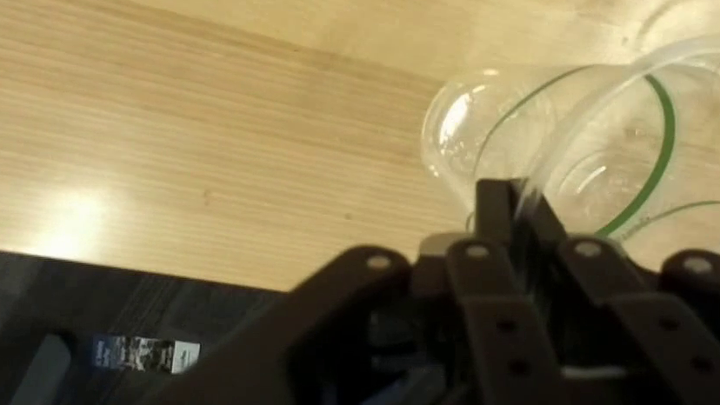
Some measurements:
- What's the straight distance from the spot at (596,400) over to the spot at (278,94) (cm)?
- 21.3cm or so.
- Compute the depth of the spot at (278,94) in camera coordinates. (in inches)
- The camera is 10.9in from the spot at (278,94).
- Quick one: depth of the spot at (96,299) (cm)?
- It's roughly 133.9cm from the lens.
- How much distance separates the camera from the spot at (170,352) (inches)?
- The camera is 55.9in from the spot at (170,352).
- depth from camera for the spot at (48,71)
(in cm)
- It's roughly 26.4cm from the lens.
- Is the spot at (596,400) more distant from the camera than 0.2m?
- no
